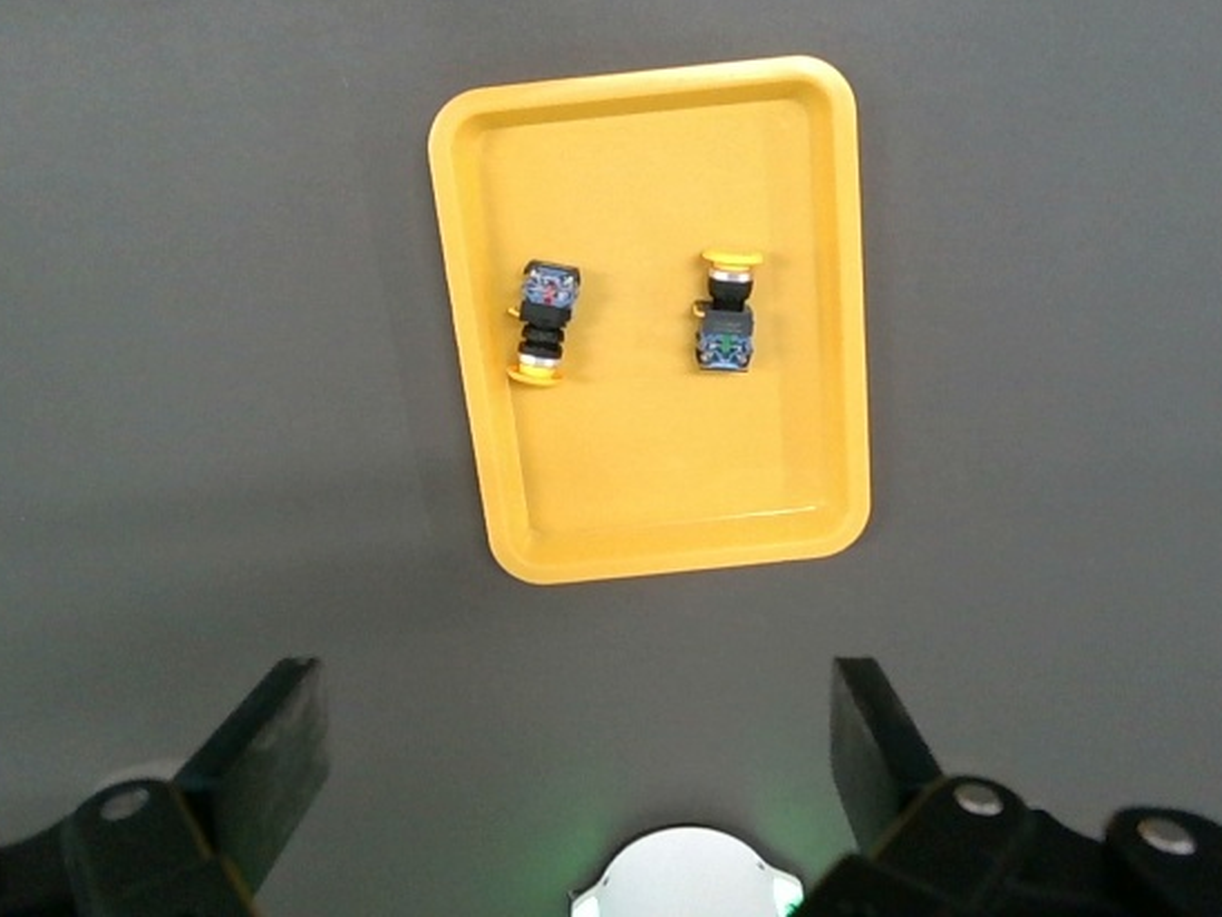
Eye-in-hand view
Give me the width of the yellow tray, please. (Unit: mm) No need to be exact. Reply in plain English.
Probably around 262 mm.
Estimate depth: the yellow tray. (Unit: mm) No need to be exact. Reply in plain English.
Its depth is about 611 mm.
